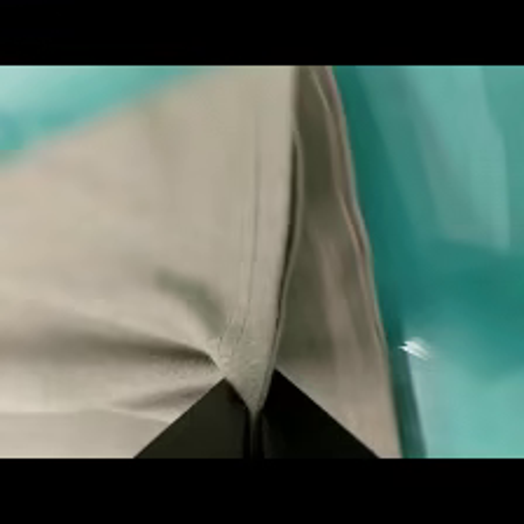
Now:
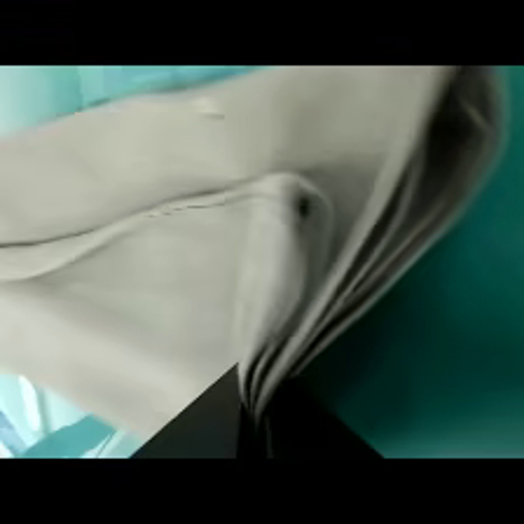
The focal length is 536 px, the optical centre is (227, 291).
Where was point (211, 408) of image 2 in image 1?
on the gripper
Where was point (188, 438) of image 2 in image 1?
on the gripper
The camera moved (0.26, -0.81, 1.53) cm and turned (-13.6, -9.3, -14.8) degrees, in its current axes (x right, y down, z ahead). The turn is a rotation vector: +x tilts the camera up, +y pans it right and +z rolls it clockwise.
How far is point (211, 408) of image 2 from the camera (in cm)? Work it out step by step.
Same point in image 1: it moves with the camera, so can't triangulate
Estimated depth ~ 12.8 cm
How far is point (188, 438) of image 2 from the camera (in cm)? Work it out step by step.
Same point in image 1: it moves with the camera, so can't triangulate
Estimated depth ~ 11.3 cm
